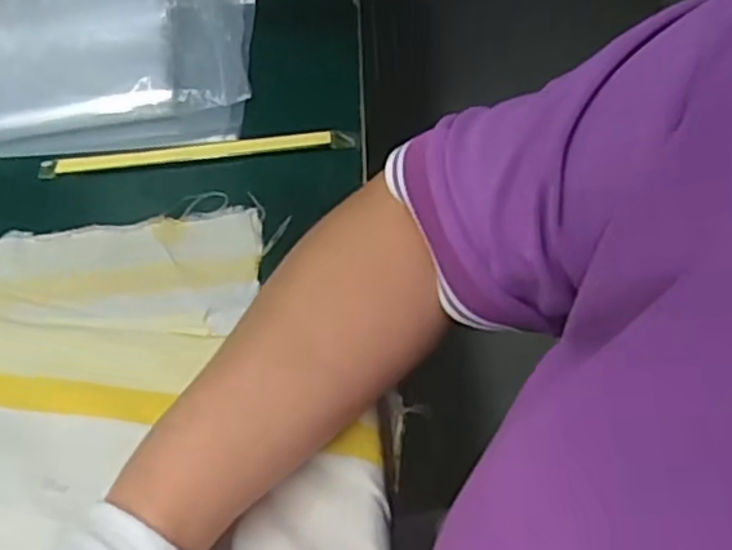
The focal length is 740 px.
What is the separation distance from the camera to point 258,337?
1.054ft

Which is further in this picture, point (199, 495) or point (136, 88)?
point (136, 88)

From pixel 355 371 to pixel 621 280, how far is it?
0.121 metres

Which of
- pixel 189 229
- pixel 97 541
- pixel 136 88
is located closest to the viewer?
pixel 97 541

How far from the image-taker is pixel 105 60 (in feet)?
1.526

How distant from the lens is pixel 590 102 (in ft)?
0.910

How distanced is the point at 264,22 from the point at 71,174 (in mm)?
184

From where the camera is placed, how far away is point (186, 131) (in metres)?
0.459

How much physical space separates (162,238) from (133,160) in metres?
0.068

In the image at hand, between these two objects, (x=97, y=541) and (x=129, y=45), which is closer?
(x=97, y=541)

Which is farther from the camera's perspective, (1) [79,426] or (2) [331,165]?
(2) [331,165]

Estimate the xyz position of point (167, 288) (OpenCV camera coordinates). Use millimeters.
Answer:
(-109, 7, 399)

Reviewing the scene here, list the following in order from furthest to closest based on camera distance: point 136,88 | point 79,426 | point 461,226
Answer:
point 136,88
point 79,426
point 461,226

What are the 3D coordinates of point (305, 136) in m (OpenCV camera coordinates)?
(-0.038, -0.087, 0.454)

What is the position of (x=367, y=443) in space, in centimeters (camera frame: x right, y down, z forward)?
(-0.1, 7.6, 36.1)

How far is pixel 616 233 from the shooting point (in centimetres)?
25.6

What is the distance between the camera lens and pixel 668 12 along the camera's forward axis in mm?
272

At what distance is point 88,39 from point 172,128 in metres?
0.100

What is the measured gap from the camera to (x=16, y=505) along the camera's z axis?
328mm

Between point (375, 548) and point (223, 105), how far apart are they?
27.1cm

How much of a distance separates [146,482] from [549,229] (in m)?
0.179

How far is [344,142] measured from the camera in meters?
0.456

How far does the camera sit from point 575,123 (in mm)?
280
